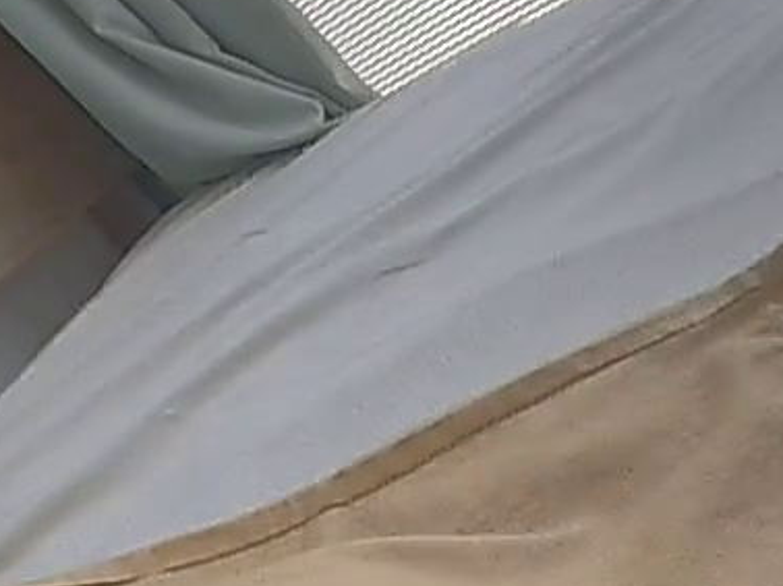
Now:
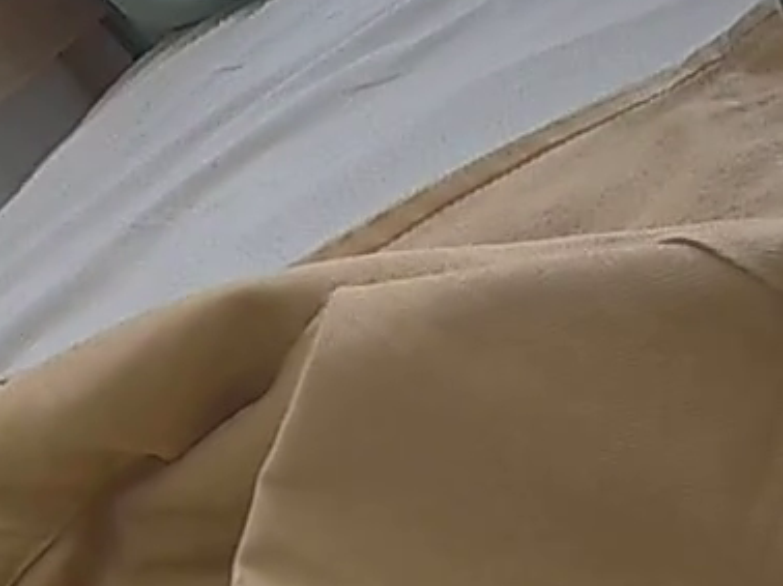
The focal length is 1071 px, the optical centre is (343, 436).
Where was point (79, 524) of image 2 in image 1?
out of view
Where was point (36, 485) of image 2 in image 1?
out of view
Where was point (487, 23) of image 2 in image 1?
[514, 208]
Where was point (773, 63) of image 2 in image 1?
out of view
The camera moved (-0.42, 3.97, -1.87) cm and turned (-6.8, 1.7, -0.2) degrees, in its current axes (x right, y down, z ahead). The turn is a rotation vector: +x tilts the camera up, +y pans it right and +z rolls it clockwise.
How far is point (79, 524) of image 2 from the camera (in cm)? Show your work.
Match in image 1: out of view, so can't triangulate
Estimated depth ~ 27.4 cm
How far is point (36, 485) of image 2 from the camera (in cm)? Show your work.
Match in image 1: out of view, so can't triangulate
Estimated depth ~ 25.7 cm
